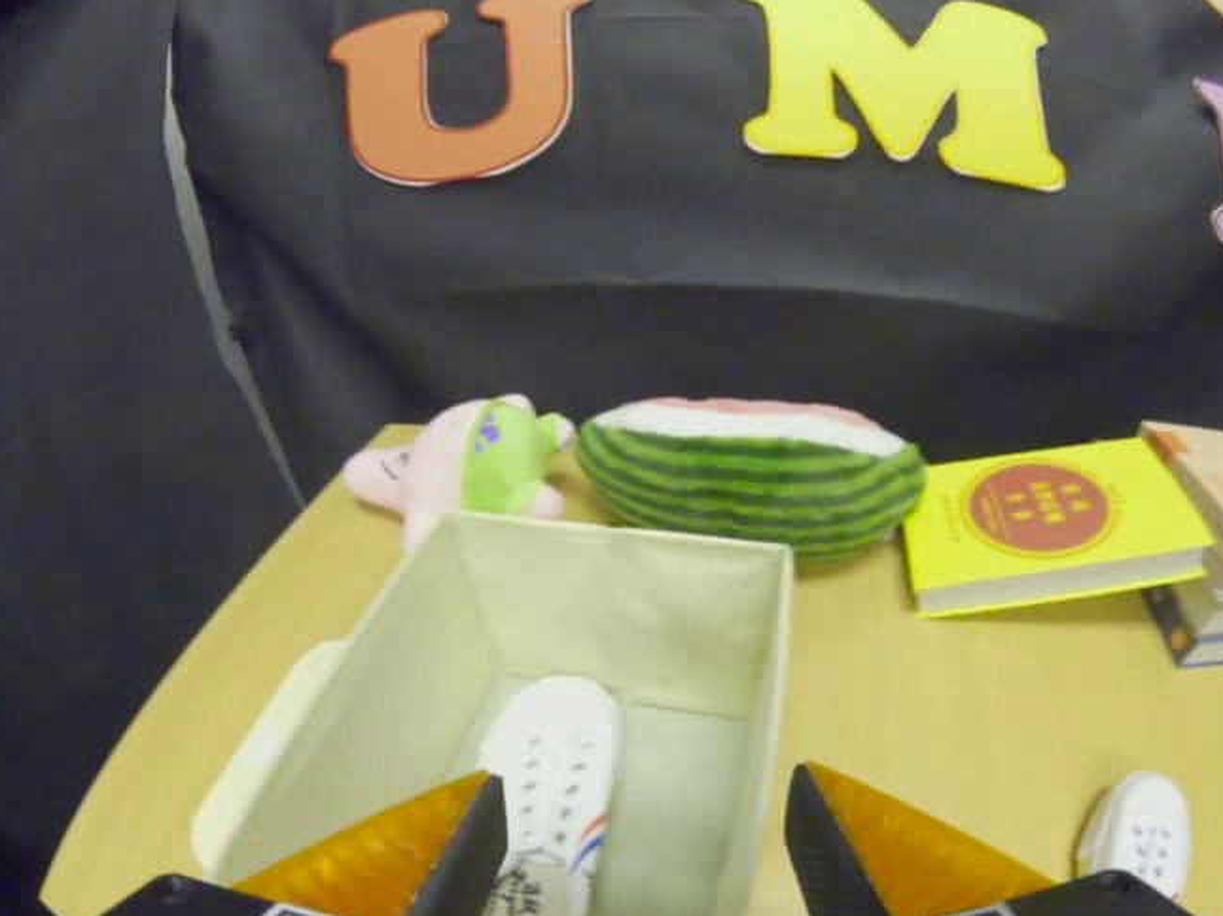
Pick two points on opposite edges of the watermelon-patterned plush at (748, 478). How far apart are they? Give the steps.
Actual size: about 28.9 cm
Endpoints: (581, 467), (923, 490)
Size in the image = sqrt((923 - 581)^2 + (490 - 467)^2) = 343 px
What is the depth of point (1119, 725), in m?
0.344
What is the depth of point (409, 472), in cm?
56.6
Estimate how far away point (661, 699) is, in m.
0.376
